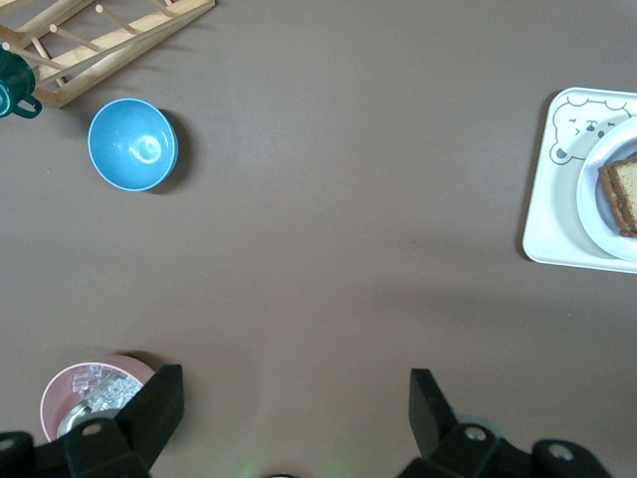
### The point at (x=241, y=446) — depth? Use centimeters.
The depth is 70.1 cm.

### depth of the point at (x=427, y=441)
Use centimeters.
Roughly 12.4 cm.

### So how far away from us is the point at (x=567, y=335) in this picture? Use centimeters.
It's about 63.3 cm away.

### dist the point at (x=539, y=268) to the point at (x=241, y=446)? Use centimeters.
Approximately 60.5 cm.

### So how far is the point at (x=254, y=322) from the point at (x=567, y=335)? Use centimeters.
roughly 52.4 cm

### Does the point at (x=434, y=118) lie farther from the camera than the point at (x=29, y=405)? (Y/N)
N

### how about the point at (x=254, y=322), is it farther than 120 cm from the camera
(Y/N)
N

